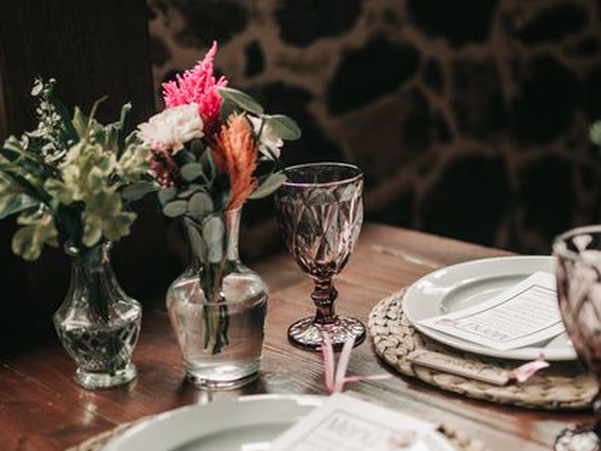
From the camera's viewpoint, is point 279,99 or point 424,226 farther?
point 424,226

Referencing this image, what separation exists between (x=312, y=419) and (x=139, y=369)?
300mm

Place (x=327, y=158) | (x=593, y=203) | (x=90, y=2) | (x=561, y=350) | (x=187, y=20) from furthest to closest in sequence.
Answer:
(x=593, y=203)
(x=327, y=158)
(x=187, y=20)
(x=90, y=2)
(x=561, y=350)

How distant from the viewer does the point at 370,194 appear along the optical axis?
98.4 inches

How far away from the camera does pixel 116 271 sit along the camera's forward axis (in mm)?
1368

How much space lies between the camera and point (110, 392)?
1.03m

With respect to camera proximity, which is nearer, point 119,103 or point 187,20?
point 119,103

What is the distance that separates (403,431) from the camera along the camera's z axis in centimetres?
82

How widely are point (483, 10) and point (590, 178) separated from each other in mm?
673

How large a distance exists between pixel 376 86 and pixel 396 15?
201 mm

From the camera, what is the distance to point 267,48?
213 centimetres

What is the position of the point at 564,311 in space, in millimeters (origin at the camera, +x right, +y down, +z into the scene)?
(242, 79, 830)

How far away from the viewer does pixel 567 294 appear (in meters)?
0.82

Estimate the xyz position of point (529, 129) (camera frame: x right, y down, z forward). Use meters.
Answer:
(0.72, -0.30, 2.88)

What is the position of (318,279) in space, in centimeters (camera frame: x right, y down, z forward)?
(2, 7, 116)

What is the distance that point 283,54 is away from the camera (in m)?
2.17

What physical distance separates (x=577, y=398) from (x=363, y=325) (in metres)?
0.32

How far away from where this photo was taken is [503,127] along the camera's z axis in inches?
112

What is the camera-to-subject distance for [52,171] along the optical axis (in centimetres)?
100

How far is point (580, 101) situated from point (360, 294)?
1.89m

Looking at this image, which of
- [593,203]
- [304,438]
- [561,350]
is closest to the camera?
[304,438]

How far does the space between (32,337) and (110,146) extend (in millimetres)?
327

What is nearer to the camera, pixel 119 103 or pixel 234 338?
pixel 234 338
